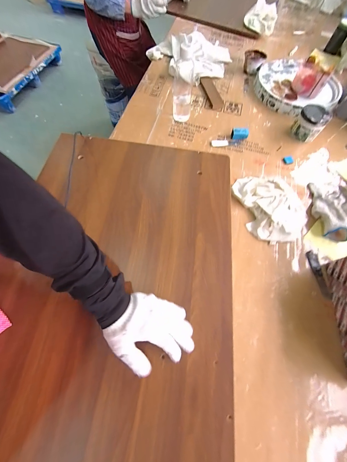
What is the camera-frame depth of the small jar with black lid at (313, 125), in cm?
57.0
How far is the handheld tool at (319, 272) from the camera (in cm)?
43.4
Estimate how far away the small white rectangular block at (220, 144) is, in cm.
59.1
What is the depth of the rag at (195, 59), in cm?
73.1
